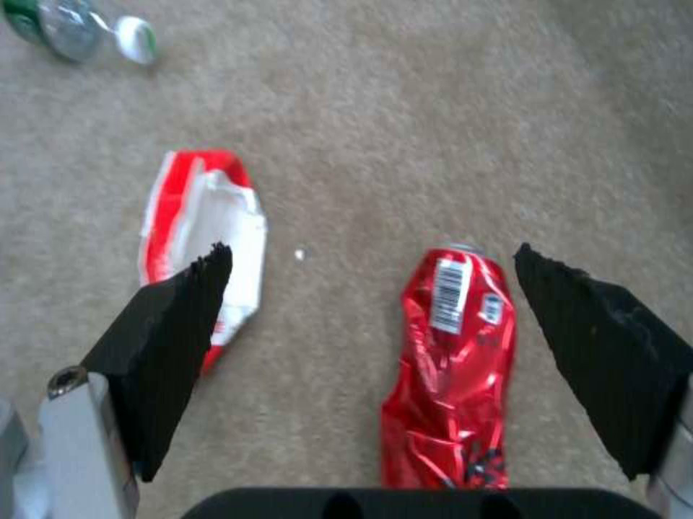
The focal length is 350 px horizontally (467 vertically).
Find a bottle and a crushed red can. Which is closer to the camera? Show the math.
Bottle: pixel (71, 27), depth ~ 35.1 cm
Crushed red can: pixel (444, 409), depth ~ 19.7 cm
Compare the depths: 19.7 < 35.1
Answer: crushed red can
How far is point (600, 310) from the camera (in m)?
0.09
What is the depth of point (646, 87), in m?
0.30
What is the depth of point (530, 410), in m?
0.24
